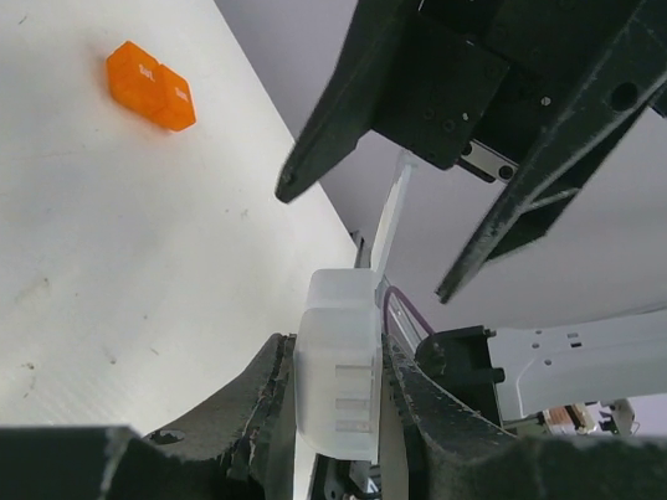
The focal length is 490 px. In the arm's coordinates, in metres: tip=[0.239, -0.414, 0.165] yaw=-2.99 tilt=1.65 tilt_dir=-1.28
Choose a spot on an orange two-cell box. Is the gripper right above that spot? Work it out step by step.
Orange two-cell box: at (144, 86)
Spot straight below the gripper: (339, 345)
Offset right in the image ≈ -0.069 m
Offset up in the image ≈ 0.220 m
Image right, in the arm's axes = (cos(yaw), sin(yaw)) = (cos(-2.99), sin(-2.99)) = (-0.989, -0.151)
Image up, in the arm's axes = (-sin(yaw), cos(yaw)) = (0.151, -0.989)
Move = offset right · image right + offset up · image up = -0.069 · (-0.989, -0.151) + 0.220 · (0.151, -0.989) = (0.101, -0.207) m
Goal = tip + move = (0.239, -0.414) + (0.101, -0.207) = (0.340, -0.621) m
Distance to move = √(0.101² + (-0.207)²) = 0.230 m
Lined up (within 0.02 m)? 0.230 ≥ 0.02, so no
